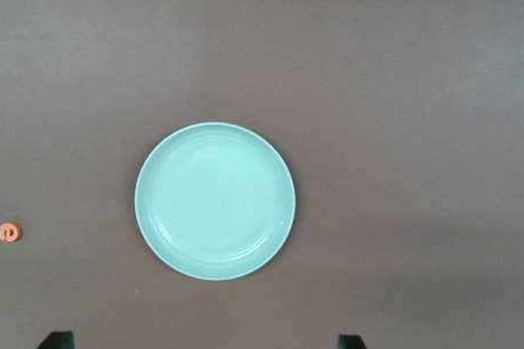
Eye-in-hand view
> Do you know how far the fingertips are from the round pale mint-green shallow plate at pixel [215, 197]? In cm, please. Answer in JSON.
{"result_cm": 41.1}
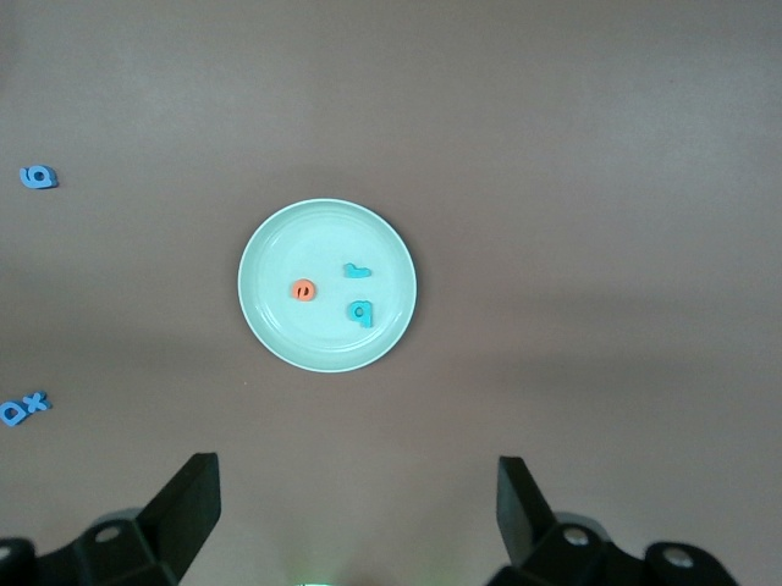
> Do you know how far the fingertips are from the round pale mint-green shallow plate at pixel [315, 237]? In cm, please. Answer in JSON.
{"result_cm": 39.8}
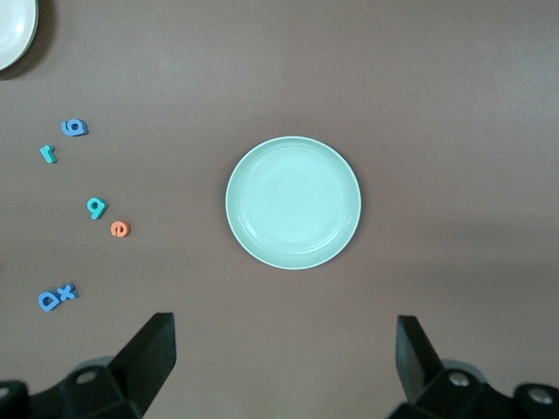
> Do you know how far the fingertips are from the round pale mint-green shallow plate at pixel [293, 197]? In cm, please. Answer in JSON.
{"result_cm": 41.1}
